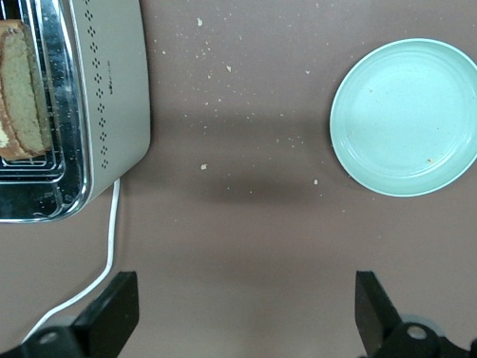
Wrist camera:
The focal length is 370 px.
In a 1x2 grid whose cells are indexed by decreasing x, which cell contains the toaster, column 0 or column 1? column 1
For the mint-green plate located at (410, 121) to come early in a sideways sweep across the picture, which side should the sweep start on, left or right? right
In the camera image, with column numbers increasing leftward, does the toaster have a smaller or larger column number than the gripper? larger
